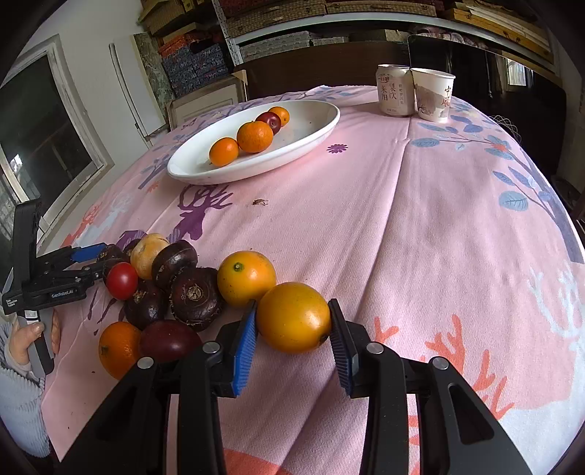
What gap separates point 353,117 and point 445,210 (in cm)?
25.2

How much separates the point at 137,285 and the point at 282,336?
0.462 ft

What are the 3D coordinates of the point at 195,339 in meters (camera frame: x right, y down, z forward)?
(-0.057, 0.053, 0.115)

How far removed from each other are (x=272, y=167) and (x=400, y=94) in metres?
0.254

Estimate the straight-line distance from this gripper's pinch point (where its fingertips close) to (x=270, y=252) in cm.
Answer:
5.7

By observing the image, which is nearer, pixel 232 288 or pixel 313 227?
pixel 232 288

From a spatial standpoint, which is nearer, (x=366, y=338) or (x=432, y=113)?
(x=366, y=338)

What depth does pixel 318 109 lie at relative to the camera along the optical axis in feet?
1.011

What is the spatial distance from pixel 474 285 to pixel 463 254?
0.079ft

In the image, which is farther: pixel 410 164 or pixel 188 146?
pixel 188 146

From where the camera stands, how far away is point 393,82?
0.834 ft

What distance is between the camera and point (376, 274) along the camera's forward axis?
13.6 centimetres

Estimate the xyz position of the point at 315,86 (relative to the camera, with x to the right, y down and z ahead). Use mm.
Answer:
(111, -835, 928)

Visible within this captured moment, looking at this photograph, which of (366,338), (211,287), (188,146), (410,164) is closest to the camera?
(366,338)

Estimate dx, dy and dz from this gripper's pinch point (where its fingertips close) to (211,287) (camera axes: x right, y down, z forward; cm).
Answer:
(-5.5, -1.2, 0.9)

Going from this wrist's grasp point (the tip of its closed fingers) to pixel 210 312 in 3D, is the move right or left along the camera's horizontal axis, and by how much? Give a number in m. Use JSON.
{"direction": "left", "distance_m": 0.055}

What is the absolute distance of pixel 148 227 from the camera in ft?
0.808

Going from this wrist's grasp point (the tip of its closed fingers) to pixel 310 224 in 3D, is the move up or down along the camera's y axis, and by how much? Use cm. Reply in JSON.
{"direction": "up", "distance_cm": 5.7}

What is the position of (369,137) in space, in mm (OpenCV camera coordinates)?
(98, -147, 258)

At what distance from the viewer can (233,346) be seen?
80 millimetres

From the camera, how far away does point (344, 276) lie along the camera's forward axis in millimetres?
141

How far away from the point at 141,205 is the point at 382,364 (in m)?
0.370

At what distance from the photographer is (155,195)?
0.297m

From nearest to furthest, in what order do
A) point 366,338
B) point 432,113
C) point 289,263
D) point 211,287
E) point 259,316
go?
point 366,338, point 259,316, point 211,287, point 289,263, point 432,113

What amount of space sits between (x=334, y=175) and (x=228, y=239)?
0.120 metres

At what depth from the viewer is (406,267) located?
0.435 ft

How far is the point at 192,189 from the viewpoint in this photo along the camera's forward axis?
0.272m
